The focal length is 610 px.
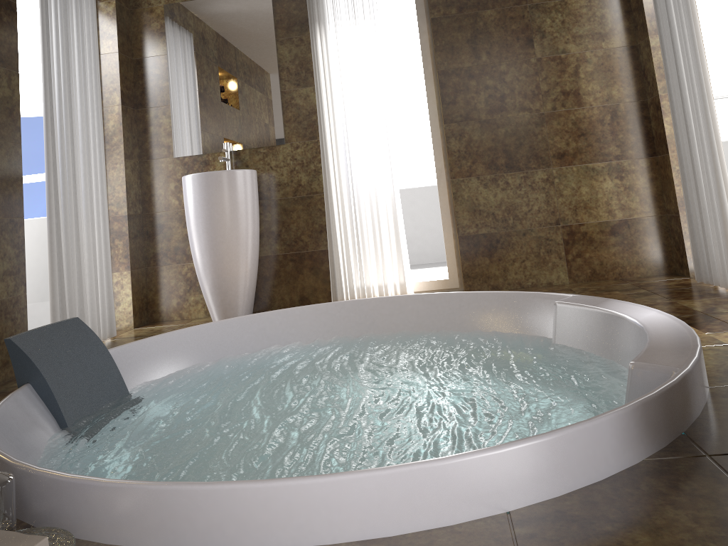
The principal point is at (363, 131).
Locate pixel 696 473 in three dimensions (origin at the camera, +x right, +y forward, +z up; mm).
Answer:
(502, 929, -517)

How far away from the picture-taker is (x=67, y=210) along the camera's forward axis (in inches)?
126

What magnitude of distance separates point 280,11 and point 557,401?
326cm

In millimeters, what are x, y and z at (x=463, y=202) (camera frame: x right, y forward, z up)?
(629, 3895, -452)

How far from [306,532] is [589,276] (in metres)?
3.27

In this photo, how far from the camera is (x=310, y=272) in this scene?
13.0 ft

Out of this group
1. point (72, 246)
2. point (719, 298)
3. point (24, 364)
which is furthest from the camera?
point (72, 246)

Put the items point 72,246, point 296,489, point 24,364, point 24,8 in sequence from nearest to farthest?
point 296,489 < point 24,364 < point 72,246 < point 24,8

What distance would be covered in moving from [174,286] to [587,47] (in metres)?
3.10

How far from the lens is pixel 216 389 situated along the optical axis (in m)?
1.85

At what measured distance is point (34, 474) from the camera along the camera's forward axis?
3.27 feet

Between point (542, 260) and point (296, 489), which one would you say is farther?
point (542, 260)

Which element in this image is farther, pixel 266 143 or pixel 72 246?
pixel 266 143

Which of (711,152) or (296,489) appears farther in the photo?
(711,152)

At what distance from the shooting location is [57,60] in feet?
10.8

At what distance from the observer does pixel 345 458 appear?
1253 millimetres

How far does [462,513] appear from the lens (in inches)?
33.9

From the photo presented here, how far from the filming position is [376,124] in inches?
157

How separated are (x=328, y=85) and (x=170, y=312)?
1.81m

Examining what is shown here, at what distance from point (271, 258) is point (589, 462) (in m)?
3.21

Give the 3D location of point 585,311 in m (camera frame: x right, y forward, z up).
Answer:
(0.69, 1.92, -0.56)

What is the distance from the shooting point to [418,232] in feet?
21.1

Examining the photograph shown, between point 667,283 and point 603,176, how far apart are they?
0.72 m
